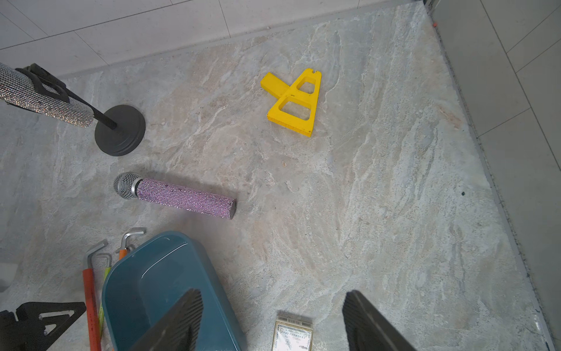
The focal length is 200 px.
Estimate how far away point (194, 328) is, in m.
0.083
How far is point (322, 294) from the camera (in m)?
0.340
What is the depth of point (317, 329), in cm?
32.9
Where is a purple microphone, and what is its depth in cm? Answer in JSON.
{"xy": [131, 185], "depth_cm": 40.5}
